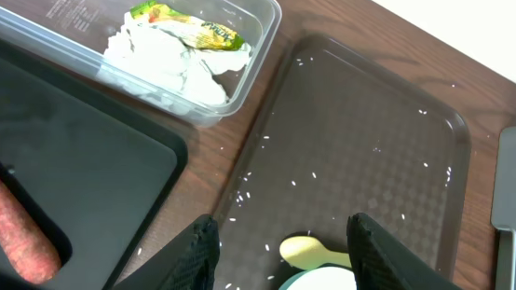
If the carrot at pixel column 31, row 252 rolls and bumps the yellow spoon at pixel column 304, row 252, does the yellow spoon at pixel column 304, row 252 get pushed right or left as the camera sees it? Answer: Right.
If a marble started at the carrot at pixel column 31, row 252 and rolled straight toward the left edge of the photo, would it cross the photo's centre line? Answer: No.
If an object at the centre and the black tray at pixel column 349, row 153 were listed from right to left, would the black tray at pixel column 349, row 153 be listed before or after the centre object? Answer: Before.
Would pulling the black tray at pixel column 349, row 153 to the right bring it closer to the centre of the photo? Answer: No.
